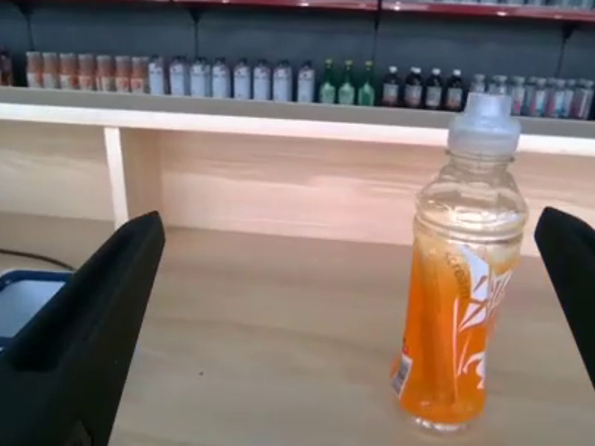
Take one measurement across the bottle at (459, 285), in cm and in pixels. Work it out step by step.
Real span ≈ 21.4 cm
Edge pixels: (438, 431), (488, 94)
Span in the image = √((488 − 438)² + (431 − 94)²) = 341 px
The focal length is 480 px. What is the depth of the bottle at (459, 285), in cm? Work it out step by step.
Distance = focal length × real span / span in the image = 480 × 21.4 / 341 = 30.1 cm
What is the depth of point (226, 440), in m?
0.294
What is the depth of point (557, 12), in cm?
163.8
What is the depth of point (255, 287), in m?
0.457
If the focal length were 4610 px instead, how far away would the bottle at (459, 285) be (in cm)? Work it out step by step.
Distance = focal length × real span / span in the image = 4610 × 21.4 / 341 = 289.3 cm
